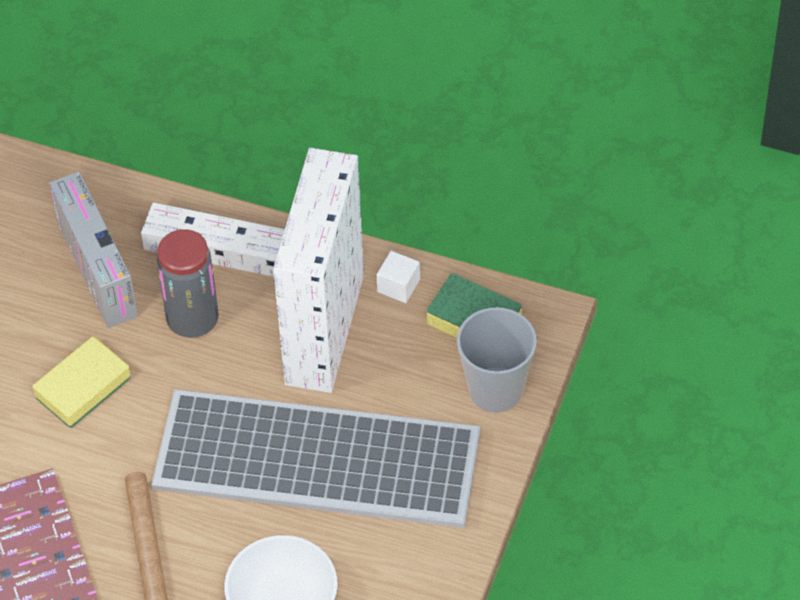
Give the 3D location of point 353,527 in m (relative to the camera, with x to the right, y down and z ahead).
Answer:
(-0.052, 0.256, 3.143)

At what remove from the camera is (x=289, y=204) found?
4382 mm

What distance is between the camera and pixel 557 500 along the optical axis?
13.349 feet

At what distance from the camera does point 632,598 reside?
3.975 meters

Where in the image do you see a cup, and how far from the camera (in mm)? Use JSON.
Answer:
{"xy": [496, 357], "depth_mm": 3243}

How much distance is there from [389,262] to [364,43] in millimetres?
1317

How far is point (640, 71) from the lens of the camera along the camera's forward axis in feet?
14.829

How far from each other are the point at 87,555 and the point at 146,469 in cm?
12.7

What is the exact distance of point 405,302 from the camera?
331.4cm

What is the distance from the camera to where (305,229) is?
3.087 meters

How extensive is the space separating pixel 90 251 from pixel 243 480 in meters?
0.333

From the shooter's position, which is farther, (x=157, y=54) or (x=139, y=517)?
(x=157, y=54)

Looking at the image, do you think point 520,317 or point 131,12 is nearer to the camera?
point 520,317

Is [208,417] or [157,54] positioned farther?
[157,54]

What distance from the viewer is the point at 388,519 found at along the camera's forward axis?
314.8 cm

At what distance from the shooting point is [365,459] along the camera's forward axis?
10.425ft

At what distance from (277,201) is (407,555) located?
135.3cm

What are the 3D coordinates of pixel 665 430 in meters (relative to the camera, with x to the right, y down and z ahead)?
(0.393, 0.193, 4.133)
